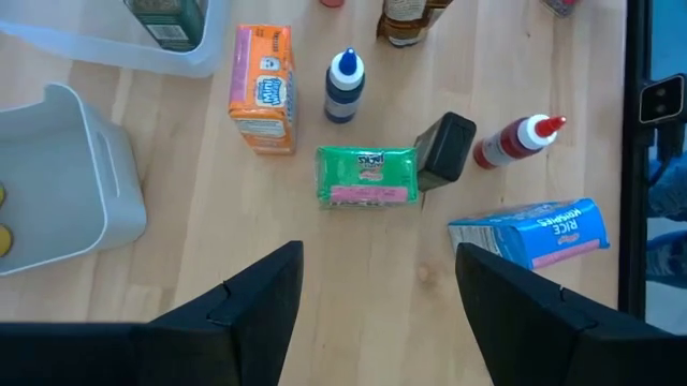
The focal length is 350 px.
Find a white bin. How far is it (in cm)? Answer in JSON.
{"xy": [72, 210], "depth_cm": 33.7}
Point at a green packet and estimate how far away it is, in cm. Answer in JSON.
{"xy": [366, 176], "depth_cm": 24.2}
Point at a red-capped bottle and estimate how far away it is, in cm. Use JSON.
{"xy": [530, 133], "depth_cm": 29.0}
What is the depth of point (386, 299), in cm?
35.9
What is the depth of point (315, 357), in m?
0.347
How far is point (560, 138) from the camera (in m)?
0.396
